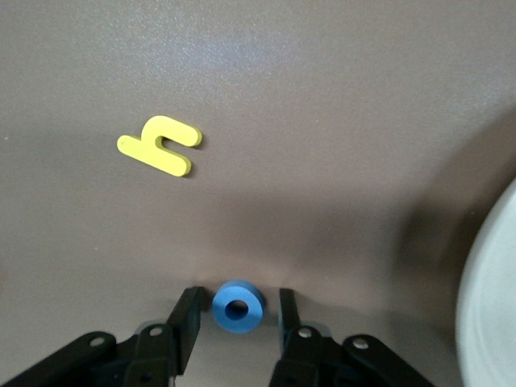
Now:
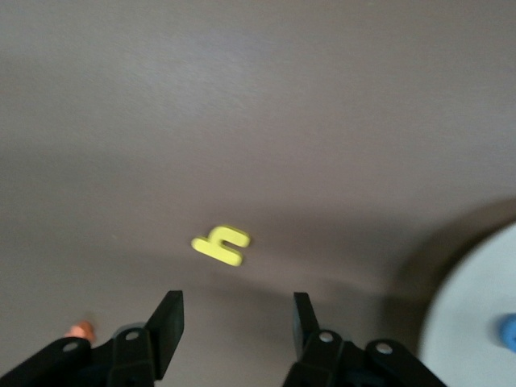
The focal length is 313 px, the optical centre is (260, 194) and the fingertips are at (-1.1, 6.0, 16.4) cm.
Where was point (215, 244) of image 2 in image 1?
[150, 144]
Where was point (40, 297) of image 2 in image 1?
out of view
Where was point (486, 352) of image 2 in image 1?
out of view
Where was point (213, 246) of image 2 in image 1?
[147, 146]
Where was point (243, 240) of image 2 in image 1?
[192, 137]
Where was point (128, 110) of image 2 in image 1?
out of view
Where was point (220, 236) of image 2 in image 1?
[158, 131]
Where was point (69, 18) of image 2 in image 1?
out of view
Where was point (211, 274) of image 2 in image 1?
[145, 188]
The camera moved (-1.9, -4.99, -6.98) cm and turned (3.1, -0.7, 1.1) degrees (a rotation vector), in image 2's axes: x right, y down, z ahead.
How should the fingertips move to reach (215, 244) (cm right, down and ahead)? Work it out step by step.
In image 1: (150, 144)
Lens distortion: small
With the camera's turn undone = (150, 144) rotated by (-3.1, 0.7, -1.1) degrees = (154, 163)
Parallax in y = 163 − 244 = -81 px
Pixels from centre = 163 − 194 = -31 px
Depth = (focal length × move down − pixels from centre × move ahead) ÷ parallax = (313 × (-4.99) − (-31) × (-6.98)) ÷ (-81) = (-1561.87 − 216.38) ÷ (-81) = -1778.25 ÷ (-81) = 22.0 cm
Right of the camera = (x − centre x) × depth ÷ focal length = (215 − 260) × 22.0 ÷ 313 = -3.2 cm
Down from the camera = (y − centre y) × depth ÷ focal length = (244 − 194) × 22.0 ÷ 313 = 3.5 cm
From the fingertips = (right, down, depth) − fingertips = (-3.2, 3.5, 22.0) − (-1.1, 6.0, 16.4) = (-2.1, -2.5, 5.6) cm
If I closed now, would that point be between the fingertips? no
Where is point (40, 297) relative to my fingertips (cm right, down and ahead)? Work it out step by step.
In image 1: out of view, so can't triangulate
Depth by eye ≈ 23.5 cm
Right of the camera ≈ -16.7 cm
Down from the camera ≈ 7.8 cm
From the fingertips = (right, down, depth) − fingertips = (-16.7, 7.8, 23.5) − (-1.1, 6.0, 16.4) = (-15.6, 1.8, 7.1) cm
If I closed now, would that point be between the fingertips? no
